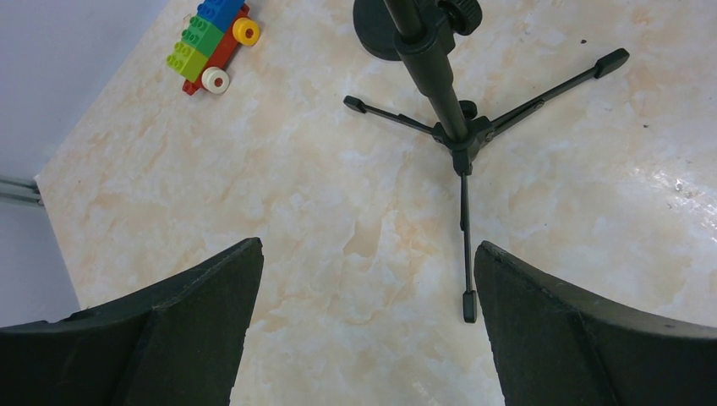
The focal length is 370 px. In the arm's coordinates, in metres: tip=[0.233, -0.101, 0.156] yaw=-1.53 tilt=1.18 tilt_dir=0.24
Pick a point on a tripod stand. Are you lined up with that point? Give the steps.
Tripod stand: at (461, 135)
Spot straight below the gripper: (446, 274)
Error right in the image ~ 0.027 m
Error up in the image ~ 0.083 m
Image right, in the arm's axes = (cos(yaw), sin(yaw)) = (cos(-1.53), sin(-1.53)) = (0.041, -0.999)
Image up, in the arm's axes = (-sin(yaw), cos(yaw)) = (0.999, 0.041)
Move = error right * image right + error up * image up = 0.027 * (0.041, -0.999) + 0.083 * (0.999, 0.041) = (0.084, -0.024) m
New position = tip + move = (0.233, -0.101) + (0.084, -0.024) = (0.317, -0.125) m
Distance to move = sqrt(0.084**2 + (-0.024)**2) = 0.087 m
Lined up (within 0.02 m)? 0.087 >= 0.02, so no
